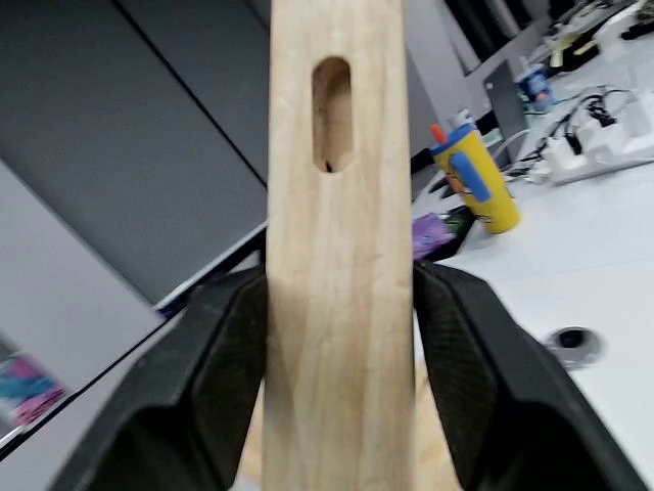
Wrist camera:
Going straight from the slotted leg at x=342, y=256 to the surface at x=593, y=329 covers 0.356 m.
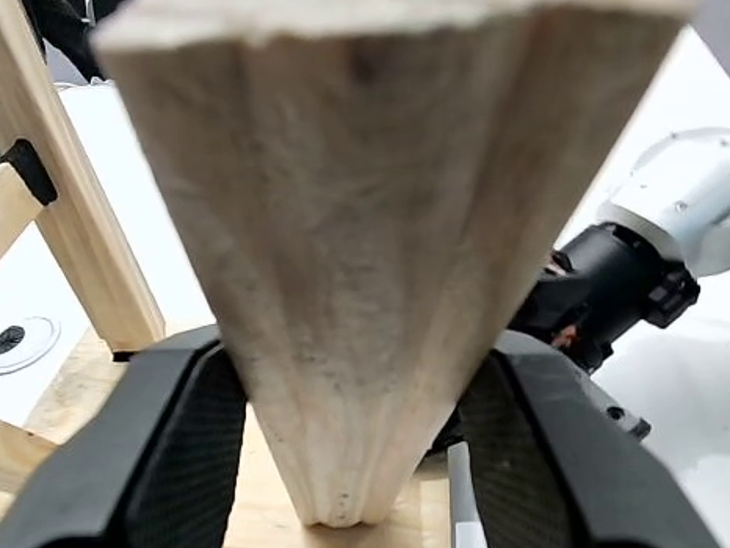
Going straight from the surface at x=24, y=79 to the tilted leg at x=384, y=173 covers 0.183 m.
